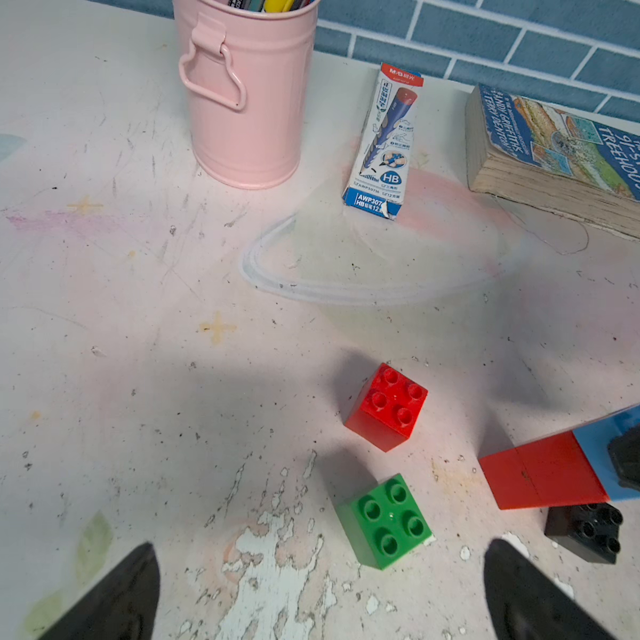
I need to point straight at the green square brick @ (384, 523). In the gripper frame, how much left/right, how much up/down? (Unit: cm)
3.2 centimetres to the right; 6.9 centimetres down.
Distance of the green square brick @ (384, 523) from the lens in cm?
18.1 centimetres.
